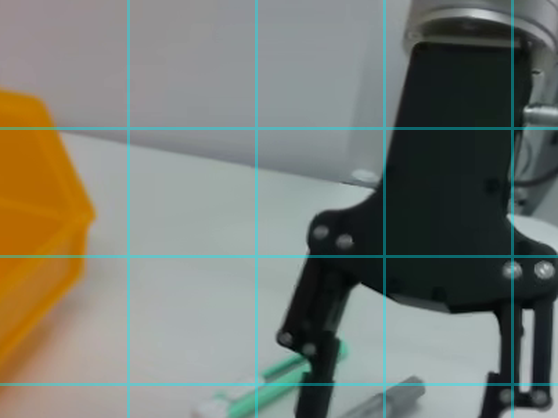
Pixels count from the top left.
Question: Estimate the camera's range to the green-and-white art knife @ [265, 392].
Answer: It's 41.9 centimeters away.

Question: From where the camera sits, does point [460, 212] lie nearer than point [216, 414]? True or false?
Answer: true

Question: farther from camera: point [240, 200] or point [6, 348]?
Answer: Point [240, 200] is further.

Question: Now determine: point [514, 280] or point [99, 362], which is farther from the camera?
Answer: That would be point [99, 362].

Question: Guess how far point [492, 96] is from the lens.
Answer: I'd estimate 29.4 centimeters.

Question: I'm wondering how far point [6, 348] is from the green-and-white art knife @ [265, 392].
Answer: Around 12.8 centimeters.

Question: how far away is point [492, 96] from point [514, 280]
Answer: Roughly 6.3 centimeters.

